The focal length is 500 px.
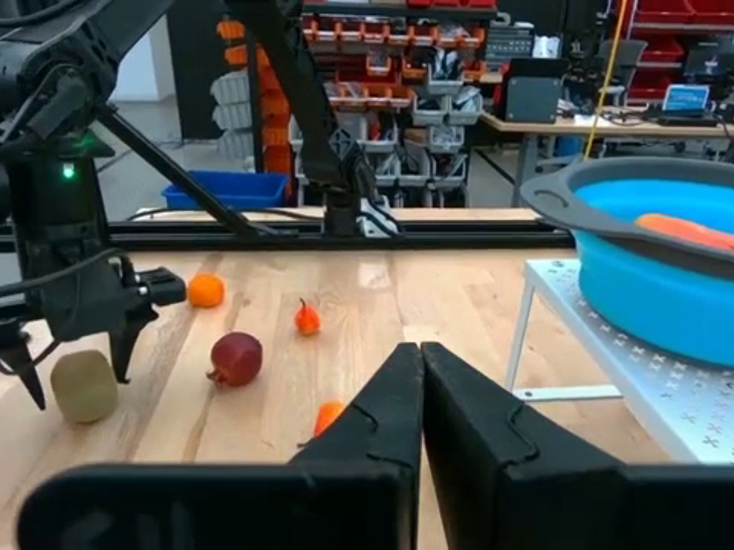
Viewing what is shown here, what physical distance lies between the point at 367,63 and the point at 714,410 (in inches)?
88.89

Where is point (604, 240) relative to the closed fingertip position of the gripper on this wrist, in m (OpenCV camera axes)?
(0.116, -0.037, 0.156)

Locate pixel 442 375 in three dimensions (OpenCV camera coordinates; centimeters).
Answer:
(1.3, 1.7, 8.7)

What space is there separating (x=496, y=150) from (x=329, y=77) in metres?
2.30

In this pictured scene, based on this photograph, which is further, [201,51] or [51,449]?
[201,51]

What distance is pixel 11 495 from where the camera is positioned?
35.1 cm

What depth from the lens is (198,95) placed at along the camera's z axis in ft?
12.97

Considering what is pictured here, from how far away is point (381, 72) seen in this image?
7.446 ft

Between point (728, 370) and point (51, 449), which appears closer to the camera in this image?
point (728, 370)

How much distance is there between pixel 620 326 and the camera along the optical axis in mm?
292

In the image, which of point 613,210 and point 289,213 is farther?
point 289,213

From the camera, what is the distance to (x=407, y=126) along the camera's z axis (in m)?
2.40

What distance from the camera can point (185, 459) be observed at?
38.5cm

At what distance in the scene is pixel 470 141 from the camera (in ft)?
7.86

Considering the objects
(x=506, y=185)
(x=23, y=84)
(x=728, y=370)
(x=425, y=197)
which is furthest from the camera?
(x=506, y=185)

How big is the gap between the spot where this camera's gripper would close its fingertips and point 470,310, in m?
0.50

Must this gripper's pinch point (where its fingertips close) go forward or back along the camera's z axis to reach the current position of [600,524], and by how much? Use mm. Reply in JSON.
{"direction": "back", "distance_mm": 72}

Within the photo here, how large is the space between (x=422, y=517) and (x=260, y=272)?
41.6cm

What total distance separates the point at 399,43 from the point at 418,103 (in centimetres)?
26.6

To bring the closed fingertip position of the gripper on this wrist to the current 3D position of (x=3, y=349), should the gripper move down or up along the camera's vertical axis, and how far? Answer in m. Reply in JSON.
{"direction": "down", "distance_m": 0.035}

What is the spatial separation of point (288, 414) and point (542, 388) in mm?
238

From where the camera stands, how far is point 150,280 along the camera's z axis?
1.398 feet

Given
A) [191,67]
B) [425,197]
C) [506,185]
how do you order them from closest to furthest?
[425,197], [506,185], [191,67]

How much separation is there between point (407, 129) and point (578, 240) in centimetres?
221.8

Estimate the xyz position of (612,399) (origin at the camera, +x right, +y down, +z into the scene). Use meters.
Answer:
(0.229, 0.116, 0.461)

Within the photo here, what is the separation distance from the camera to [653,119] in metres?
2.47

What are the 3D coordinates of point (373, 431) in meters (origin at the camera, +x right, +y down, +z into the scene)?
(0.001, 0.021, 0.066)
